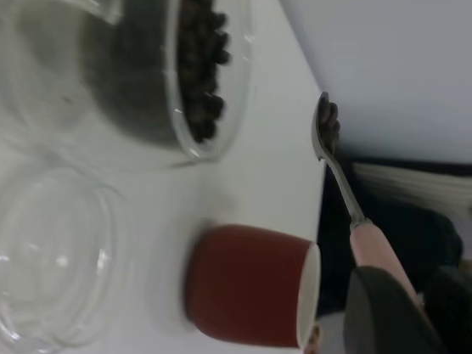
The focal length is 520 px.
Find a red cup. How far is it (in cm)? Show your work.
Position in the image: (252, 283)
Endpoints: (244, 343), (261, 229)
Apparent span = √((261 - 244)² + (343 - 229)²) = 115 px
Actual span ≈ 8.5 cm
Depth = focal length × actual span / apparent span = 520 × 8.5 / 115 = 38.4 cm
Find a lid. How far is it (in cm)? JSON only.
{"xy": [50, 261], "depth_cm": 24.8}
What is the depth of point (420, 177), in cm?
113.6
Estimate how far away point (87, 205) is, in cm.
27.2
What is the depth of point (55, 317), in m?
0.257
